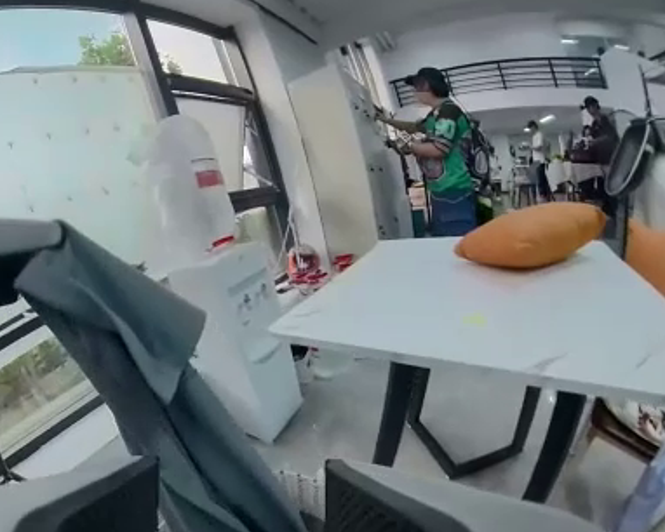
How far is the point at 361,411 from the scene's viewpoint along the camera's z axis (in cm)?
115.8

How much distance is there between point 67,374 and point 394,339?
51.10 inches

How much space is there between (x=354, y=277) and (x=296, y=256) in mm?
1383

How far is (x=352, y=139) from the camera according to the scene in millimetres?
1922

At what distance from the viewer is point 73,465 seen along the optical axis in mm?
408

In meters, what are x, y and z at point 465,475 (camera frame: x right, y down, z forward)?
(0.541, 0.693, 0.780)

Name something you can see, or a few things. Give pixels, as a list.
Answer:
- garment [159, 381]

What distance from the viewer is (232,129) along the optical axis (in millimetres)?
1883

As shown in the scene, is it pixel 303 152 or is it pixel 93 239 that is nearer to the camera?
pixel 93 239

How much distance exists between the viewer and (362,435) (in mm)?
1010

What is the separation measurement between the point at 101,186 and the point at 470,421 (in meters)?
1.973

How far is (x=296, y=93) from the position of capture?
1.940 meters

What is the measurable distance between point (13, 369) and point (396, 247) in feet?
5.044

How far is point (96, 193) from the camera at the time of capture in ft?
2.968

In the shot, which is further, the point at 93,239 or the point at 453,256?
the point at 93,239

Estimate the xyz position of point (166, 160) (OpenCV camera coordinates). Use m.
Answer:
(-0.505, -0.374, 0.744)

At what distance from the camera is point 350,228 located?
212.8 cm
